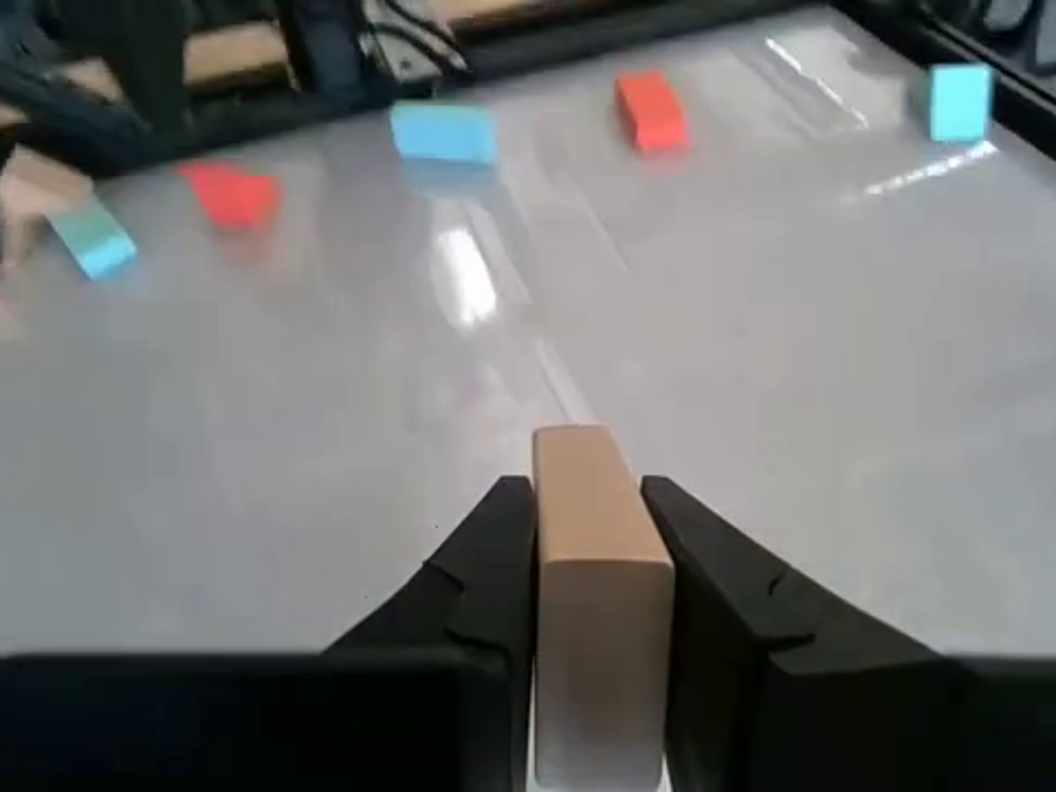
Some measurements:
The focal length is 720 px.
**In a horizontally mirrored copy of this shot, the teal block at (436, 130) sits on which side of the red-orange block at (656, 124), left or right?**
right

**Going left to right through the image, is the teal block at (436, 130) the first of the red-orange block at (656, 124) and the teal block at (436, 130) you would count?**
yes

